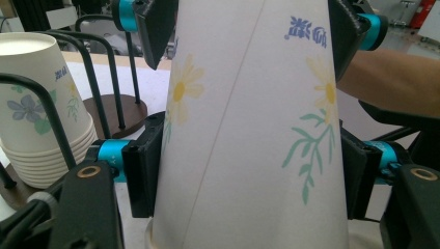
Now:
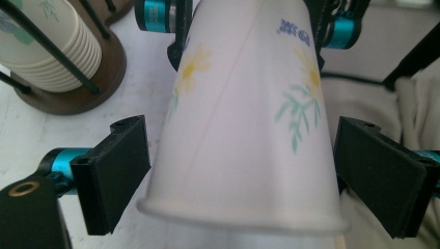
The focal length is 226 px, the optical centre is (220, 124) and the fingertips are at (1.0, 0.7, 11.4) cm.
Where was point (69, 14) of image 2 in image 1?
[87, 119]
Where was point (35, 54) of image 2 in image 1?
[43, 145]
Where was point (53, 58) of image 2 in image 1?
[58, 149]
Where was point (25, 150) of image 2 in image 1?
out of view
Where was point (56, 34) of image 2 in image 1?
[70, 130]
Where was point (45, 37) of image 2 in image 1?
[61, 129]
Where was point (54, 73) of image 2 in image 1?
[50, 165]
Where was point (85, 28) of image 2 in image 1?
[96, 134]
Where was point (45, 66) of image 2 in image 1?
[45, 157]
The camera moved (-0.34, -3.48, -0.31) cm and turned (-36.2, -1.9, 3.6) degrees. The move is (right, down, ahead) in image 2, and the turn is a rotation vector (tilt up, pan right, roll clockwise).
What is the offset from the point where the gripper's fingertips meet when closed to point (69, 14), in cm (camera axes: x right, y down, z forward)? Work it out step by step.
In image 1: (87, 119)
Lens distortion: small
Without the rotation = (87, 119) rotated by (36.2, 1.9, -3.6) degrees = (62, -35)
Parallax in y = -35 - 14 = -49 px
Pixels from centre = -35 - 124 = -159 px
Depth = (focal length × move down - pixels from centre × move ahead) / parallax = (226 × (-3.48) - (-159) × (-0.31)) / (-49) = (-786.48 - 49.29) / (-49) = -835.77 / (-49) = 17.1 cm
Right of the camera ≈ -11.6 cm
Down from the camera ≈ -8.4 cm
From the fingertips = (right, down, depth) - fingertips = (-11.6, -8.4, 17.1) - (1.0, 0.7, 11.4) = (-12.6, -9.1, 5.7) cm
Would closing now pinch that exact spot? no
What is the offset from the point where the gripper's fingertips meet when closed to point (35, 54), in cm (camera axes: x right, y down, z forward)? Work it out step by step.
In image 1: (43, 145)
Lens distortion: small
Without the rotation = (43, 145) rotated by (36.2, 1.9, -3.6) degrees = (28, 4)
Parallax in y = 4 - 54 = -50 px
Pixels from centre = 4 - 124 = -120 px
Depth = (focal length × move down - pixels from centre × move ahead) / parallax = (226 × (-3.48) - (-120) × (-0.31)) / (-50) = (-786.48 - 37.2) / (-50) = -823.68 / (-50) = 16.5 cm
Right of the camera = (x - centre x) × depth / focal length = (35 - 220) × 16.5 / 226 = -13.5 cm
Down from the camera = (y - centre y) × depth / focal length = (54 - 124) × 16.5 / 226 = -5.1 cm
From the fingertips = (right, down, depth) - fingertips = (-13.5, -5.1, 16.5) - (1.0, 0.7, 11.4) = (-14.5, -5.8, 5.1) cm
Would closing now pinch that exact spot? no
